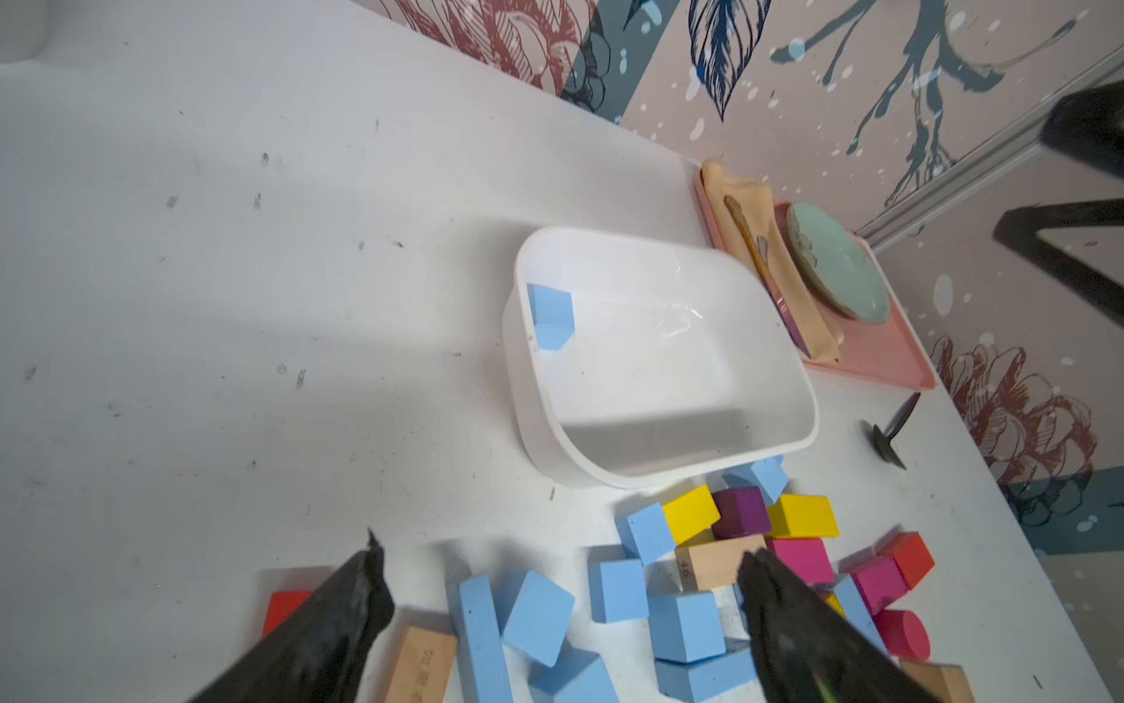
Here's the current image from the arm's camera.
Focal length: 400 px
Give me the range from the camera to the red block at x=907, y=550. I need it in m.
Its depth is about 0.362 meters.
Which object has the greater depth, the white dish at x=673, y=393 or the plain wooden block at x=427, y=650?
The white dish, I'd say.
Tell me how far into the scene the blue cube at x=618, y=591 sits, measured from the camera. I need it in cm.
Maybe 22.8 centimeters.
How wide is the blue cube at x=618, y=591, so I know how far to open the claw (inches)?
Looks like 1.3 inches.
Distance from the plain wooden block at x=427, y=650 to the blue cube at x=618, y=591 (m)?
Roughly 0.106 meters.
